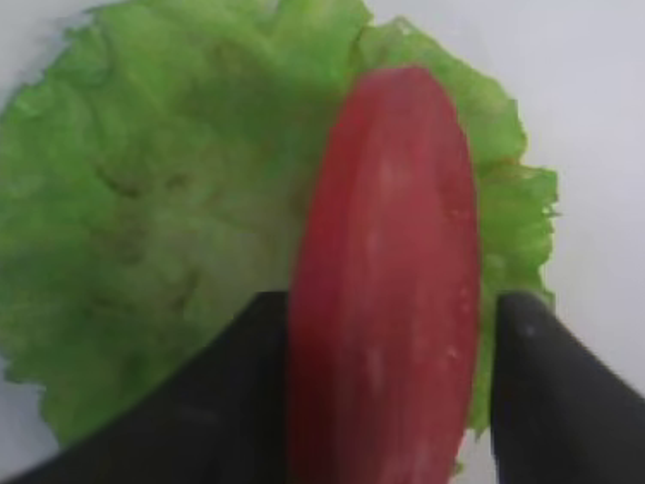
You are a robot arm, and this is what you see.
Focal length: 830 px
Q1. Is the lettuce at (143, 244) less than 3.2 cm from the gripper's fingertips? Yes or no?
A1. No

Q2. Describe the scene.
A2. A long, glossy red piece is in the foreground between two dark gripper fingers. Below it is a frilly green lettuce leaf on a plain, pale surface. The image is rather blurry.

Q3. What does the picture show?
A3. It shows a shiny red piece between dark gripper fingers above a green lettuce leaf on a pale surface.

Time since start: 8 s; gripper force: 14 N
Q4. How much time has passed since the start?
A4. 8 s have passed since the start.

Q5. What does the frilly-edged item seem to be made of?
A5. It looks like a leaf of lettuce, either real or imitation.

